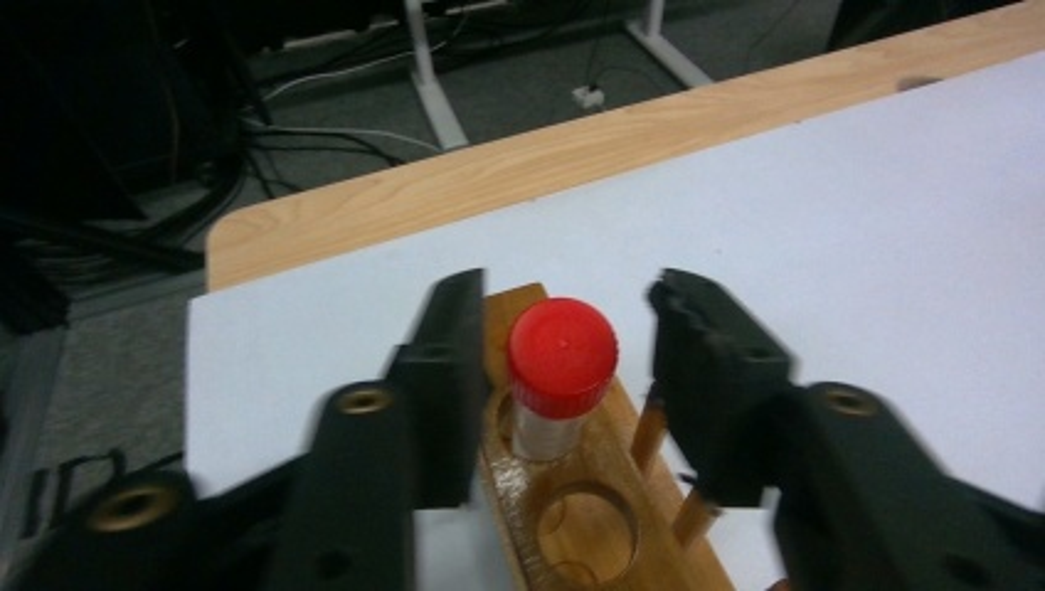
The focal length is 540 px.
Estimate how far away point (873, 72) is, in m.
0.45
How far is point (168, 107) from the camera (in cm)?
116.6
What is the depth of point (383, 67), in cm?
173.4
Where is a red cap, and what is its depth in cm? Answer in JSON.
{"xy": [560, 338], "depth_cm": 8.8}
